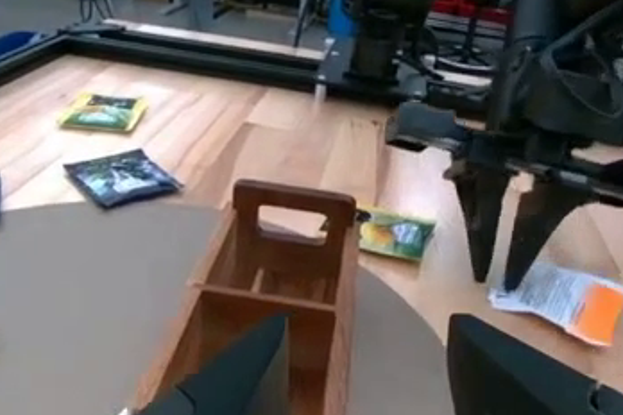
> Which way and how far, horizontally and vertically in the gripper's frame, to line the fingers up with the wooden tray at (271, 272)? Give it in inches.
1.5 inches to the left; 3.2 inches down
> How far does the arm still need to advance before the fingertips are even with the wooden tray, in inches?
Approximately 8.8 inches
